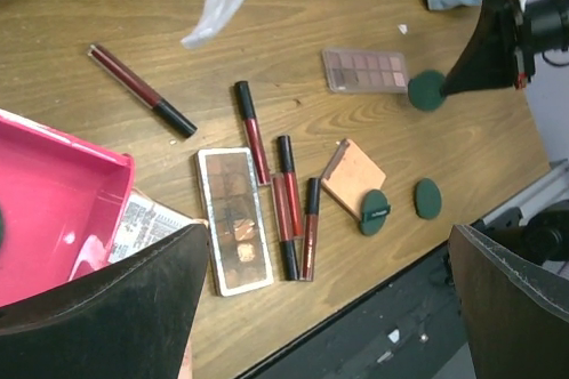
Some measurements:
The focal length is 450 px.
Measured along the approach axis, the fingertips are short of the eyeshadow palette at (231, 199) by 16.0 centimetres.
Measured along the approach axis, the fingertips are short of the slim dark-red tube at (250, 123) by 23.0 centimetres.
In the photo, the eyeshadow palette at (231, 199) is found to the left of the gripper.
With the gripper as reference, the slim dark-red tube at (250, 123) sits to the left.
